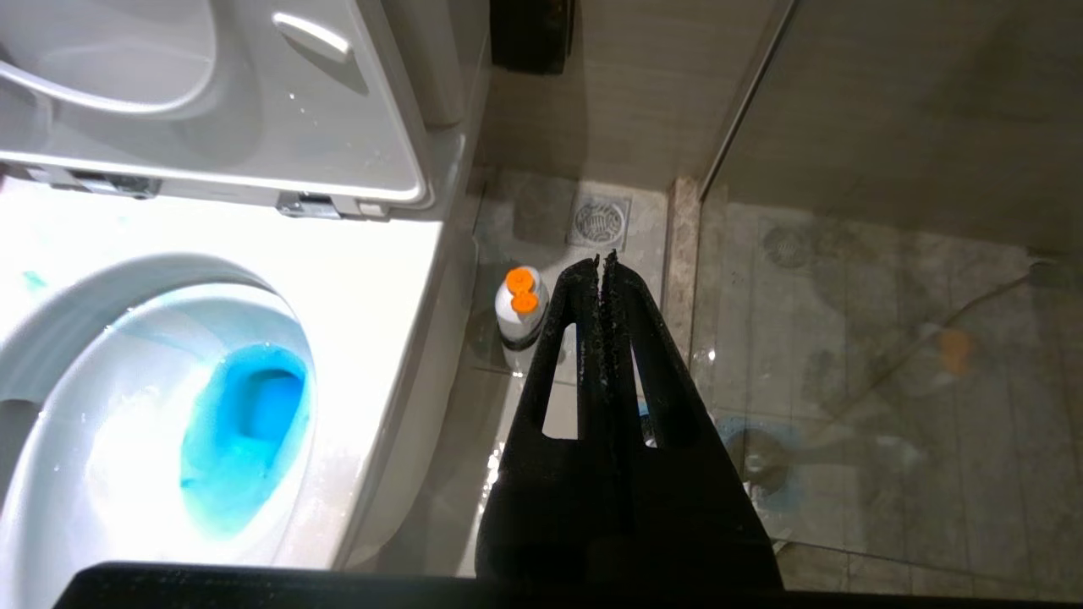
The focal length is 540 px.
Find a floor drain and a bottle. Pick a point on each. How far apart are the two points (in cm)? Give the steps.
Floor drain: at (599, 214), depth ~ 97.6 cm
Bottle: at (520, 305), depth ~ 62.0 cm
Offset across the image ~ 20.8 cm
Depth offset = 97.6 - 62.0 = 35.6 cm
Straight-line distance = sqrt(offset across the image**2 + depth offset**2) = sqrt(20.8**2 + 35.6**2) = 41.2 cm
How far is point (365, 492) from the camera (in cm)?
42.5
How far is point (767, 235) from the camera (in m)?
0.916
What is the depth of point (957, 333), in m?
0.864
